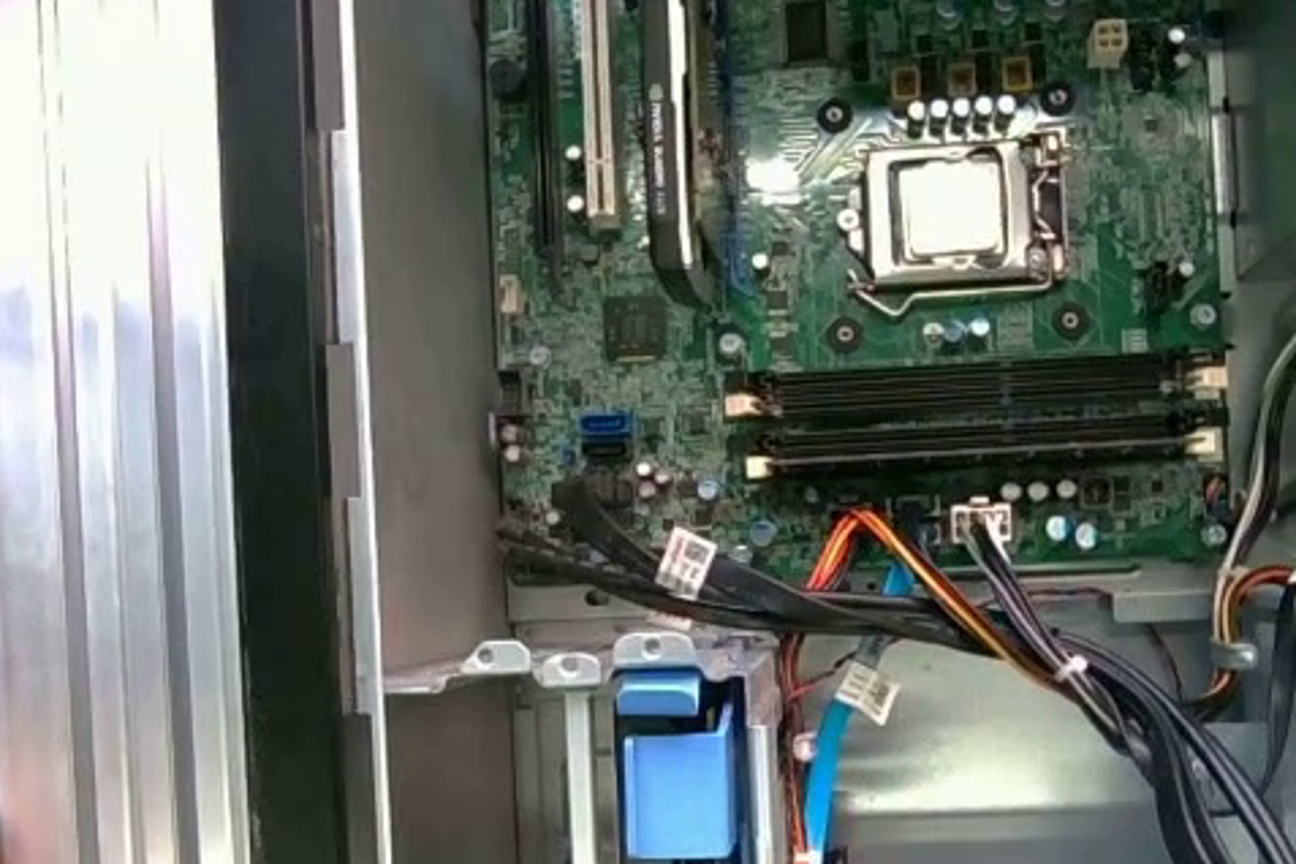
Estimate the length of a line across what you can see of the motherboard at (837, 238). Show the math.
Actual span: about 24.4 cm
Edge pixels: (496, 246), (1216, 231)
Span in pixels = sqrt((1216 - 496)^2 + (246 - 231)^2) = 720 px
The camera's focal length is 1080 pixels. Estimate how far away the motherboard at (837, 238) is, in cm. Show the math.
Distance = focal length * actual span / span in pixels = 1080 * 24.4 / 720 = 36.6 cm
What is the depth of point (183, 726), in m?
0.398
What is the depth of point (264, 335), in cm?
21.5
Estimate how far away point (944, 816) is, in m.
0.378
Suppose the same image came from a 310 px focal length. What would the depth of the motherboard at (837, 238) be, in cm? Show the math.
Distance = focal length * actual span / span in pixels = 310 * 24.4 / 720 = 10.5 cm
